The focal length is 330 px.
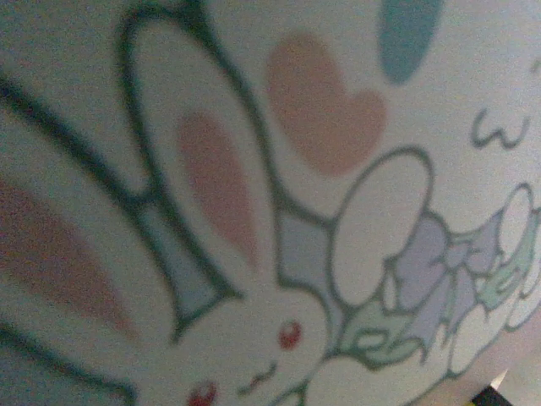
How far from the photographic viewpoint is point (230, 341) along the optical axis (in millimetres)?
30

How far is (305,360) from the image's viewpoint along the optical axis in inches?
1.35

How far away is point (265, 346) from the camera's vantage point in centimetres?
3.2

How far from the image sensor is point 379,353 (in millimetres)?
40

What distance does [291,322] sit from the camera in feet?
0.107

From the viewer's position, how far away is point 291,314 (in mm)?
32
